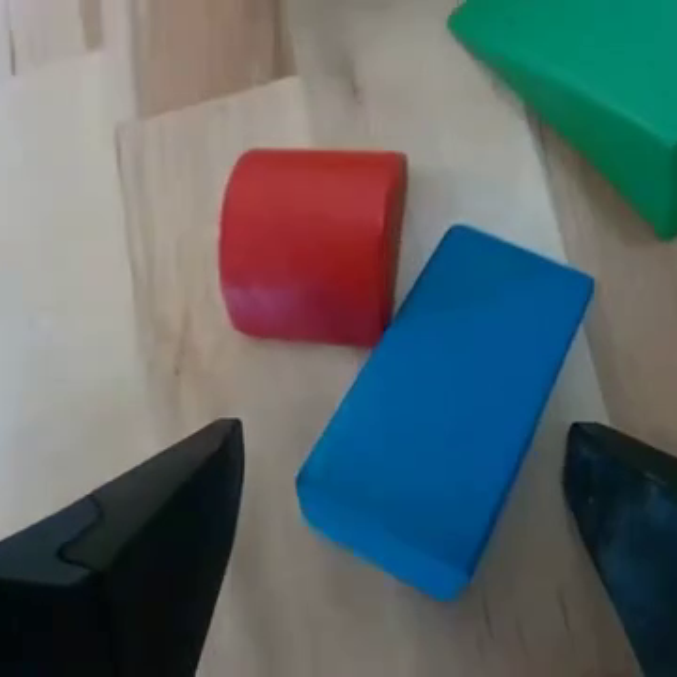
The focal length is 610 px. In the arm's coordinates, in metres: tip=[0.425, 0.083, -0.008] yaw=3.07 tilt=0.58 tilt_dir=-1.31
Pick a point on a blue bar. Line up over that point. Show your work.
Blue bar: at (448, 431)
Spot straight below the gripper: (413, 450)
Offset right in the image ≈ 0.007 m
Offset up in the image ≈ 0.002 m
Image right, in the arm's axes = (cos(yaw), sin(yaw)) = (cos(3.07), sin(3.07)) = (-0.997, 0.072)
Image up, in the arm's axes = (-sin(yaw), cos(yaw)) = (-0.072, -0.997)
Move = offset right × image right + offset up × image up = 0.007 × (-0.997, 0.072) + 0.002 × (-0.072, -0.997) = (-0.007, -0.001) m
New position = tip + move = (0.425, 0.083) + (-0.007, -0.001) = (0.418, 0.082) m
Length of the move = √((-0.007)² + (-0.001)²) = 0.007 m
Already lined up (within 0.02 m)? 0.007 < 0.02, so yes
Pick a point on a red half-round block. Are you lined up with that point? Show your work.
Red half-round block: at (311, 247)
Spot straight below the gripper: (413, 450)
Offset right in the image ≈ -0.014 m
Offset up in the image ≈ 0.034 m
Image right, in the arm's axes = (cos(yaw), sin(yaw)) = (cos(3.07), sin(3.07)) = (-0.997, 0.072)
Image up, in the arm's axes = (-sin(yaw), cos(yaw)) = (-0.072, -0.997)
Move = offset right × image right + offset up × image up = -0.014 × (-0.997, 0.072) + 0.034 × (-0.072, -0.997) = (0.012, -0.035) m
New position = tip + move = (0.425, 0.083) + (0.012, -0.035) = (0.437, 0.048) m
Length of the move = √(0.012² + (-0.035)²) = 0.037 m
Lined up (within 0.02 m)? 0.037 ≥ 0.02, so no
